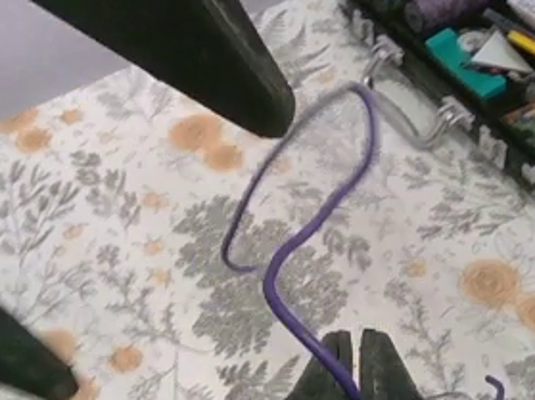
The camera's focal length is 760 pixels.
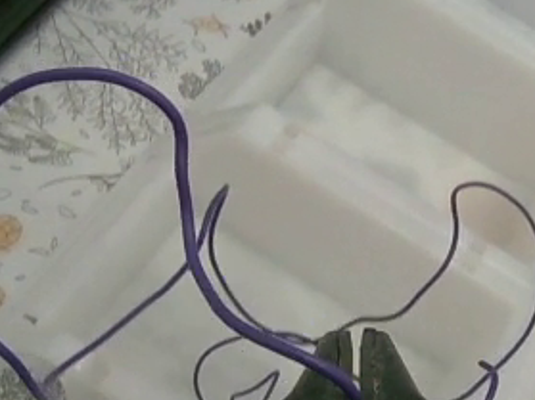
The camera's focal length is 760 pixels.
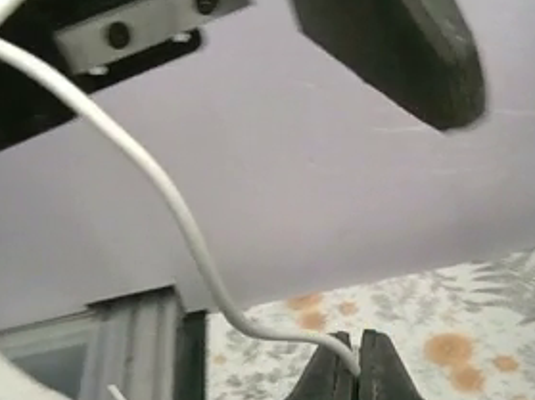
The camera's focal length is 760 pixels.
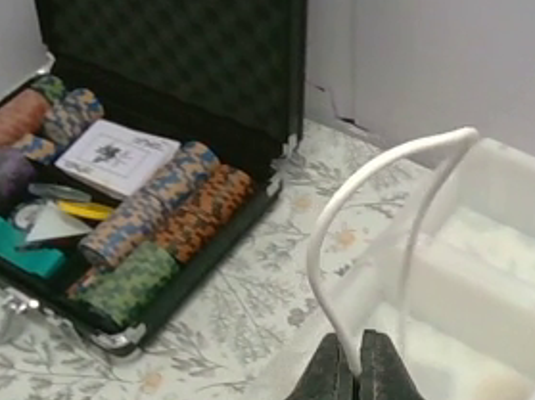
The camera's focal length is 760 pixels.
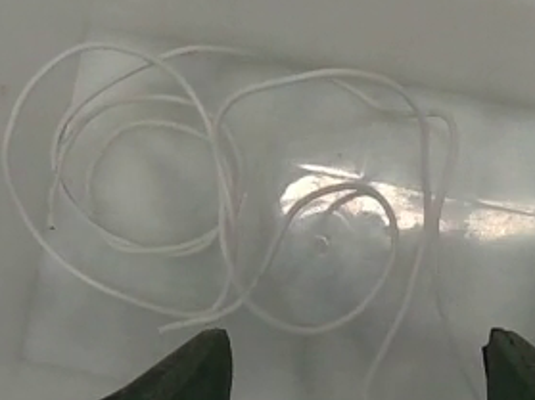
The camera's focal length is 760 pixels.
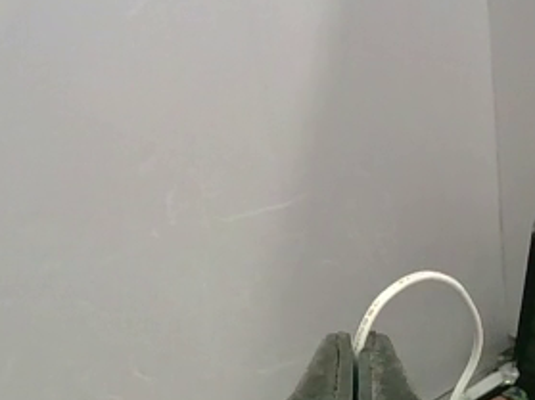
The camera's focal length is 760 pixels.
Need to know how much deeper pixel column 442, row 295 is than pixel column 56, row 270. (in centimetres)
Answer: 25.8 centimeters
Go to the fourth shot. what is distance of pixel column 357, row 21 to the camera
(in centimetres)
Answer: 64.2 centimeters
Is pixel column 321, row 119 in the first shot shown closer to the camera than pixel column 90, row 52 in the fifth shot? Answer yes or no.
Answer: no
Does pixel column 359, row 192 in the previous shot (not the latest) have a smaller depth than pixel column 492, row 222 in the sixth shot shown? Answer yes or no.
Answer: yes
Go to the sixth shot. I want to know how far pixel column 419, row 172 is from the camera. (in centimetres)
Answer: 86.6 centimeters
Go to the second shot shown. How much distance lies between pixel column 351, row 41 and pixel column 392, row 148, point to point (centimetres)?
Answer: 6.0 centimeters
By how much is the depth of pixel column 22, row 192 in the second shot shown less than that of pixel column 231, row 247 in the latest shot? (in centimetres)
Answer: 40.5 centimeters
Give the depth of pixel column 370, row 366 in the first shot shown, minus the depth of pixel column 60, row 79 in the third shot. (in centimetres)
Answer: -3.5 centimeters
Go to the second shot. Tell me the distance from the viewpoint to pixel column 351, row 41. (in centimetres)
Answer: 40.3 centimeters
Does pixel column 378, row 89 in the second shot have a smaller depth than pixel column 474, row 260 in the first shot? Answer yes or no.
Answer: yes
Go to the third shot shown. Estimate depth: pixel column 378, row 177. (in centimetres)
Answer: 77.4 centimeters
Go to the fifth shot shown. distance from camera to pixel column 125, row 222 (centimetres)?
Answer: 22.1 centimeters
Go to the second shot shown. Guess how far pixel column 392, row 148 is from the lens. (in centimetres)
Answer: 40.7 centimeters
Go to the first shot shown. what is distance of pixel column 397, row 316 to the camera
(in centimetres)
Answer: 49.3 centimeters
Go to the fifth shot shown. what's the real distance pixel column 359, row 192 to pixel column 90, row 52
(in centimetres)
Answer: 8.7 centimeters
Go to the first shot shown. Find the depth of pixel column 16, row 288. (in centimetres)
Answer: 57.0 centimeters
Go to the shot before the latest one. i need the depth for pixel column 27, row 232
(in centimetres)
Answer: 22.0 centimeters
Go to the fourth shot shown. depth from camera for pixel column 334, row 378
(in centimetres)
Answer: 11.2 centimeters
